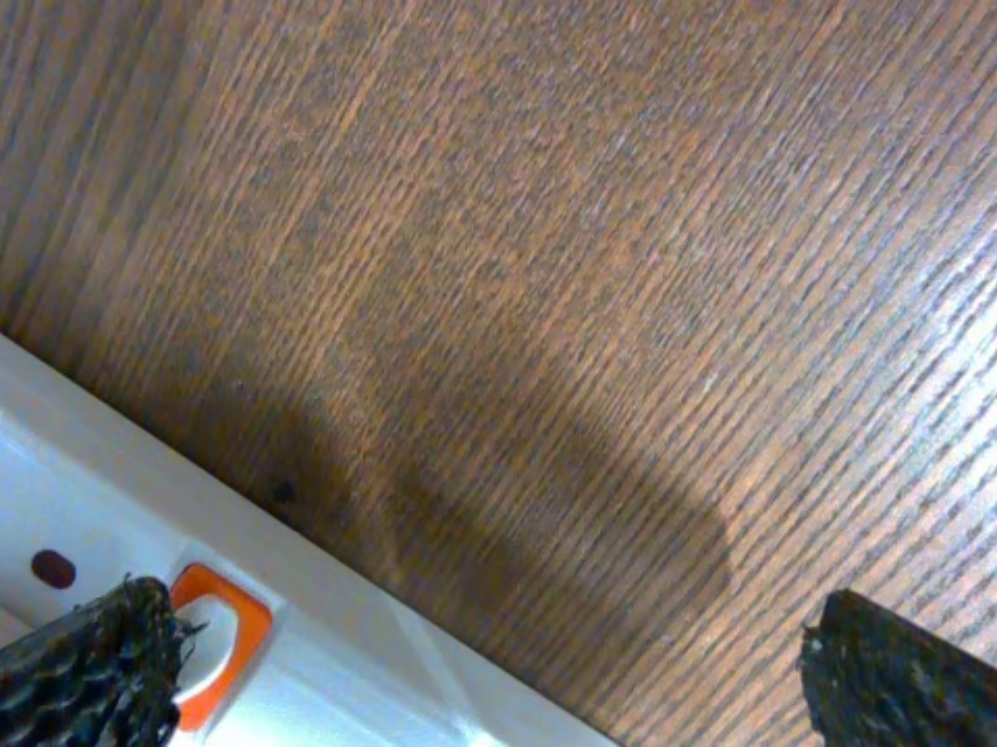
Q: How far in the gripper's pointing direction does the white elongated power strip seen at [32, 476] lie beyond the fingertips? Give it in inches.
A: approx. 0.4 in
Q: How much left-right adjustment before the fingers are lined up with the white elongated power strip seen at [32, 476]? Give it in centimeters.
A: left 6.8 cm
